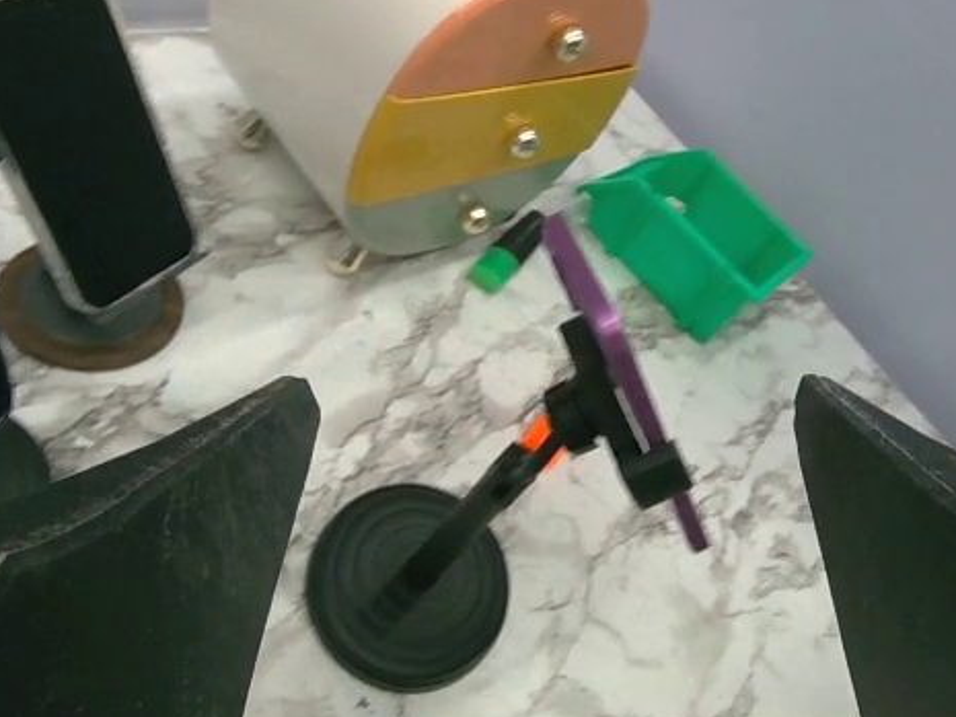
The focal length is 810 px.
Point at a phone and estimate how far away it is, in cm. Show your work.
Position in the image: (87, 171)
Edges: (5, 171), (151, 111)
Apparent span = sqrt((151 - 5)^2 + (171 - 111)^2) = 158 px
Actual span ≈ 7.2 cm
Distance = focal length * actual span / apparent span = 810 * 7.2 / 158 = 36.9 cm
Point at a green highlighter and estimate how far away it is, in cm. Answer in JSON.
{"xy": [498, 263], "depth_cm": 61.1}
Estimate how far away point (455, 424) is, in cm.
52.6
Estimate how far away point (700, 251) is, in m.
0.649
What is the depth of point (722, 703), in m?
0.493
